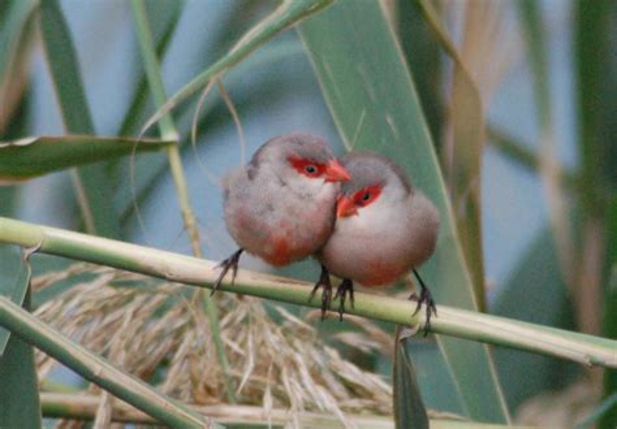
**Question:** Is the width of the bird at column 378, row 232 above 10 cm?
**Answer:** No

